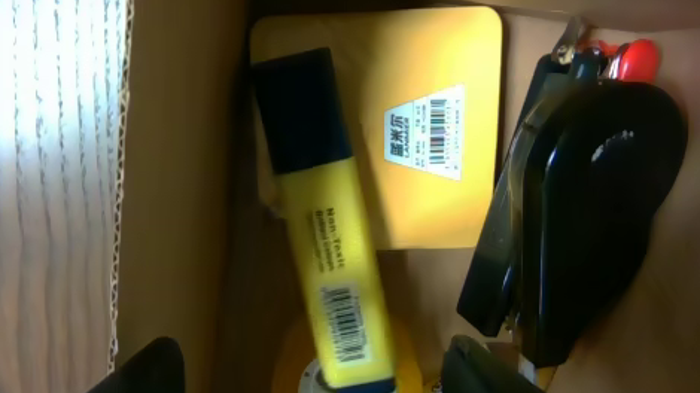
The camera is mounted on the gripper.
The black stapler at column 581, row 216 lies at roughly 0.136 m from the camera.
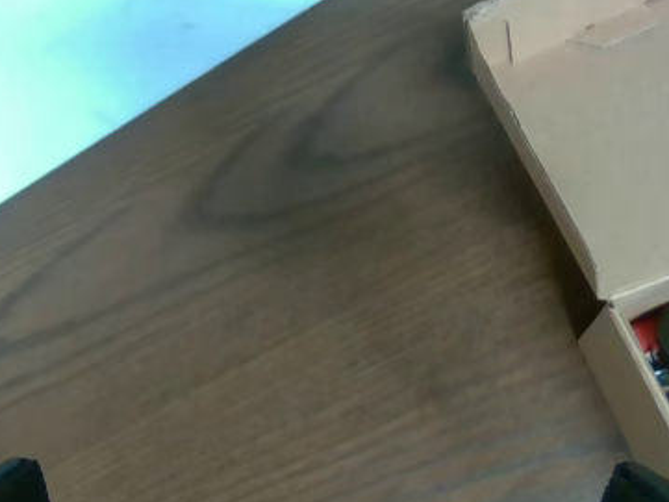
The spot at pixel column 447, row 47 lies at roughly 0.409 m from the camera.
